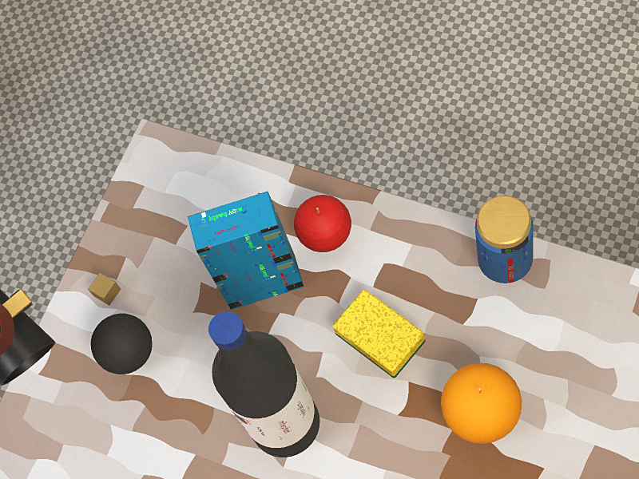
<question>Now find how far the surface at <407, 188> is from the block at <104, 289>. (in cm) Don't use digits.</question>
<answer>Ninety-two centimetres</answer>
<question>Now find how far the jar at <504, 239> is from the ball at <121, 343>. (in cm) Don't use digits.</question>
<answer>Forty-two centimetres</answer>
<question>Now find how far the sponge at <379, 333> is from the surface at <596, 326>. (in cm) Don't use digits.</question>
<answer>Twenty-three centimetres</answer>
<question>Now find how far the surface at <498, 202> is from the surface at <609, 209>. (in cm) Don't use digits.</question>
<answer>Ninety-two centimetres</answer>
<question>Now find how far the surface at <392, 357> is from the surface at <190, 458>. (in cm) Don't use digits.</question>
<answer>Twenty-four centimetres</answer>
<question>What's the camera's distance to the block at <104, 289>, in cm? Don't use digits.</question>
<answer>One hundred forty-five centimetres</answer>
<question>Depth comparison between the ball at <121, 343> and the surface at <609, 209>: which is farther?</question>
<answer>The surface at <609, 209></answer>
